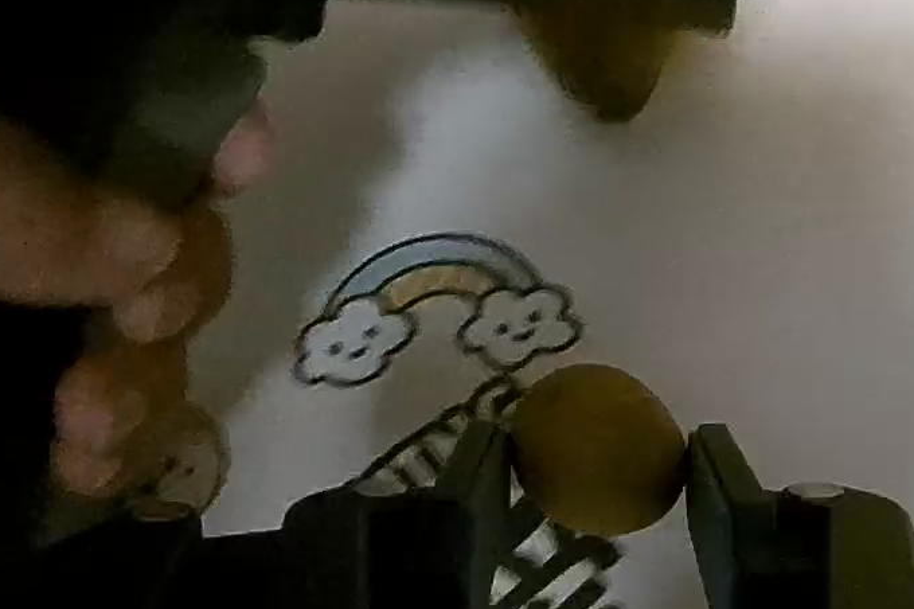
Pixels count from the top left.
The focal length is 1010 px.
The tan cracked ball at pixel x=597, y=449 measures 2.5 centimeters across.
Looking through the camera, the tan cracked ball at pixel x=597, y=449 is about 12.9 centimeters away.
